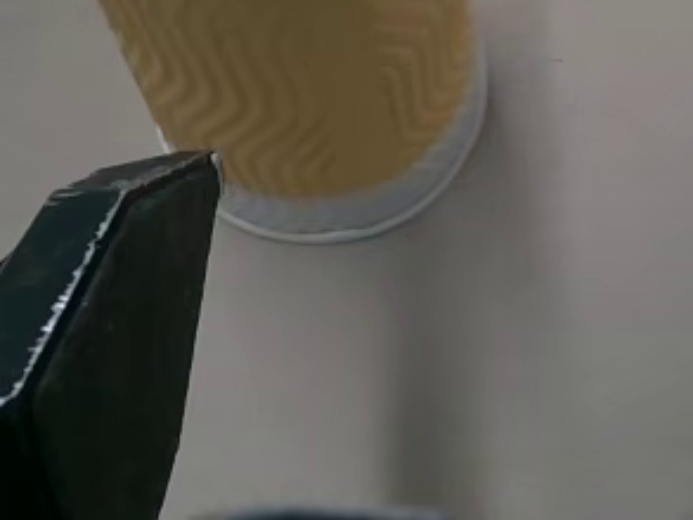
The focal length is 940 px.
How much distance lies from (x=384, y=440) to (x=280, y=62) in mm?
73

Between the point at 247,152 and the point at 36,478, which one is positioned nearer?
the point at 36,478

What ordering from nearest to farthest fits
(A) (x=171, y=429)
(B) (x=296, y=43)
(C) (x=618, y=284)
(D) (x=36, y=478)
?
(D) (x=36, y=478) → (A) (x=171, y=429) → (B) (x=296, y=43) → (C) (x=618, y=284)

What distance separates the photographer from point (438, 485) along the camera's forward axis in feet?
0.560

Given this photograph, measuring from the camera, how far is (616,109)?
191mm

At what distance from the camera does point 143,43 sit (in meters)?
0.145

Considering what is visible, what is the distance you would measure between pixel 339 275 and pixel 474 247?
2.7cm

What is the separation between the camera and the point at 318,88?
146 mm

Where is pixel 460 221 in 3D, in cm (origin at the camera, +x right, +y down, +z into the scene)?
(2.3, -0.8, 18.8)

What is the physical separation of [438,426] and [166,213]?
0.101 m

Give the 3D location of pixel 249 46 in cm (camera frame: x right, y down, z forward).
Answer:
(-1.4, -3.1, 13.7)

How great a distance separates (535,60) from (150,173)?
131mm

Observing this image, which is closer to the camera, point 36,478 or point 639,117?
point 36,478

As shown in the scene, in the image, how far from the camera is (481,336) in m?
0.179

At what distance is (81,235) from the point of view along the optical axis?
0.237 ft

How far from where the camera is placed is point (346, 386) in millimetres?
179

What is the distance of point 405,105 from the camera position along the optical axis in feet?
0.520

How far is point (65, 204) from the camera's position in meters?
0.076

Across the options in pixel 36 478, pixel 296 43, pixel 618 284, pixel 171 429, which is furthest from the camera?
pixel 618 284

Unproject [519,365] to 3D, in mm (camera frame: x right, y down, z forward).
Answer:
(32, 19, 176)

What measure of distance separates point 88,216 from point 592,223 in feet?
0.425

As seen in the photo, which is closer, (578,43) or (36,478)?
(36,478)

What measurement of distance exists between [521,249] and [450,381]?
30mm
